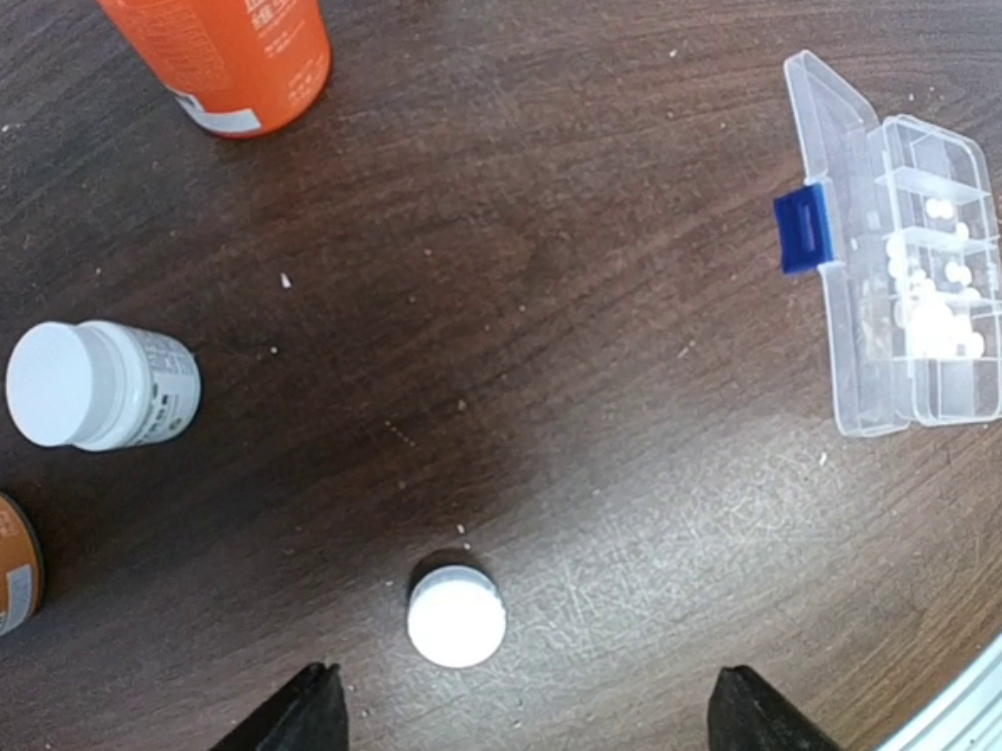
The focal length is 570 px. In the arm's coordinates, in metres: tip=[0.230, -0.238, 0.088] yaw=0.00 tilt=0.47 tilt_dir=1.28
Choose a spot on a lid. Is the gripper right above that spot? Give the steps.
Lid: at (458, 610)
Going straight down, the gripper lands at: (496, 593)
Gap right in the image ≈ -0.011 m
Gap up in the image ≈ -0.005 m
Image right, in the arm's axes = (cos(yaw), sin(yaw)) = (cos(0.00), sin(0.00)) = (1.000, 0.000)
Image up, in the arm's axes = (-sin(yaw), cos(yaw)) = (0.000, 1.000)
Move = gap right * image right + gap up * image up = -0.011 * (1.000, 0.000) + (-0.005) * (0.000, 1.000) = (-0.011, -0.005) m
New position = tip + move = (0.230, -0.238) + (-0.011, -0.005) = (0.219, -0.243) m
Length of the move = sqrt((-0.011)^2 + (-0.005)^2) = 0.012 m
Lined up (within 0.02 m)? 0.012 < 0.02, so yes
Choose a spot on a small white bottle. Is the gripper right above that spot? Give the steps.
Small white bottle: at (98, 386)
Going straight down, the gripper lands at: (496, 593)
Gap right in the image ≈ -0.095 m
Gap up in the image ≈ 0.058 m
Image right, in the arm's axes = (cos(yaw), sin(yaw)) = (cos(0.00), sin(0.00)) = (1.000, 0.000)
Image up, in the arm's axes = (-sin(yaw), cos(yaw)) = (0.000, 1.000)
Move = gap right * image right + gap up * image up = -0.095 * (1.000, 0.000) + 0.058 * (0.000, 1.000) = (-0.095, 0.058) m
New position = tip + move = (0.230, -0.238) + (-0.095, 0.058) = (0.135, -0.180) m
Length of the move = sqrt((-0.095)^2 + 0.058^2) = 0.111 m
Lined up (within 0.02 m)? 0.111 >= 0.02, so no
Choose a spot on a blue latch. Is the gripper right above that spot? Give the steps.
Blue latch: at (802, 209)
Going straight down, the gripper lands at: (496, 593)
Gap right in the image ≈ 0.090 m
Gap up in the image ≈ 0.115 m
Image right, in the arm's axes = (cos(yaw), sin(yaw)) = (cos(0.00), sin(0.00)) = (1.000, 0.000)
Image up, in the arm's axes = (-sin(yaw), cos(yaw)) = (0.000, 1.000)
Move = gap right * image right + gap up * image up = 0.090 * (1.000, 0.000) + 0.115 * (0.000, 1.000) = (0.090, 0.115) m
New position = tip + move = (0.230, -0.238) + (0.090, 0.115) = (0.320, -0.123) m
Length of the move = sqrt(0.090^2 + 0.115^2) = 0.146 m
Lined up (within 0.02 m)? 0.146 >= 0.02, so no
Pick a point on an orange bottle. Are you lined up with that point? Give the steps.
Orange bottle: at (241, 53)
Going straight down, the gripper lands at: (496, 593)
Gap right in the image ≈ -0.071 m
Gap up in the image ≈ 0.143 m
Image right, in the arm's axes = (cos(yaw), sin(yaw)) = (cos(0.00), sin(0.00)) = (1.000, 0.000)
Image up, in the arm's axes = (-sin(yaw), cos(yaw)) = (0.000, 1.000)
Move = gap right * image right + gap up * image up = -0.071 * (1.000, 0.000) + 0.143 * (0.000, 1.000) = (-0.071, 0.143) m
New position = tip + move = (0.230, -0.238) + (-0.071, 0.143) = (0.159, -0.095) m
Length of the move = sqrt((-0.071)^2 + 0.143^2) = 0.160 m
Lined up (within 0.02 m)? 0.160 >= 0.02, so no
